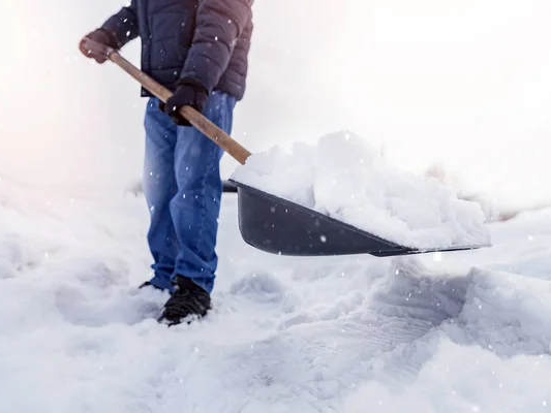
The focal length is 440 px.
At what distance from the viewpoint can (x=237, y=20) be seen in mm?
1833

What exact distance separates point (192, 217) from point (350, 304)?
2.58ft

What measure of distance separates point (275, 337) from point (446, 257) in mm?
2031

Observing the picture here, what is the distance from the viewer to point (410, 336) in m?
1.36

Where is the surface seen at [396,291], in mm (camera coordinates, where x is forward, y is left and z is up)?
(1685, -471, -332)

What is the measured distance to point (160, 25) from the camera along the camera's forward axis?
78.0 inches

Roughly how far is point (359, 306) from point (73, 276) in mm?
1253

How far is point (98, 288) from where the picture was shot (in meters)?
1.95

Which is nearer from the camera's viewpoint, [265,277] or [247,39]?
[247,39]

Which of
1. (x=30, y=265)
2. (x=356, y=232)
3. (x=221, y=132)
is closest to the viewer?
(x=356, y=232)

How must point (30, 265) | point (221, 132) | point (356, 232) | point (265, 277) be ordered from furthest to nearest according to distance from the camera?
point (265, 277)
point (30, 265)
point (221, 132)
point (356, 232)

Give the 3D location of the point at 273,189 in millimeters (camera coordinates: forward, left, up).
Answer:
(1437, 7, 56)

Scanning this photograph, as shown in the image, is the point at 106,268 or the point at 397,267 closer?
the point at 397,267

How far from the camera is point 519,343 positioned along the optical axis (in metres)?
1.13

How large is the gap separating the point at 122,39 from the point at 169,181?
0.89m

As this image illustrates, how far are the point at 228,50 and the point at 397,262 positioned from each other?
44.0 inches

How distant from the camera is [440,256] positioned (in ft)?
10.3

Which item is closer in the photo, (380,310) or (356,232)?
(356,232)

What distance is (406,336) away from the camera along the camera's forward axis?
1.36 metres

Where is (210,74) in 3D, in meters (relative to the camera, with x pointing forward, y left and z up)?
(1.72, 0.26, 0.52)

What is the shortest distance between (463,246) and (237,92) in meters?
1.22

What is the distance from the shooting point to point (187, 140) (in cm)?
191

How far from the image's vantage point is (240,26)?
1864 mm
